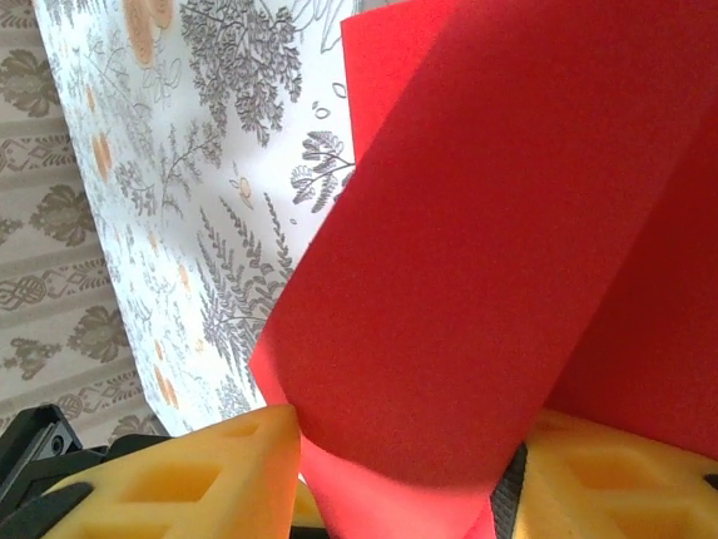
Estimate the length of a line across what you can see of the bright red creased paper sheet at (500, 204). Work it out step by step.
Physical span ~ 3.8 cm
Edge pixels: (378, 134), (617, 271)
Apparent span = sqrt((617 - 378)**2 + (271 - 134)**2) = 275 px
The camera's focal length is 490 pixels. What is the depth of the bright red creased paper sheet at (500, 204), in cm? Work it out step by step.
Depth = focal length * physical span / apparent span = 490 * 3.8 / 275 = 6.8 cm
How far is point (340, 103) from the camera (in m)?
0.11
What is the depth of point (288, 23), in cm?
12.2
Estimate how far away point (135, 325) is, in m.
0.47
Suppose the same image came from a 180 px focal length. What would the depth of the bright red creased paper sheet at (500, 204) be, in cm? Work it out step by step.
Depth = focal length * physical span / apparent span = 180 * 3.8 / 275 = 2.5 cm
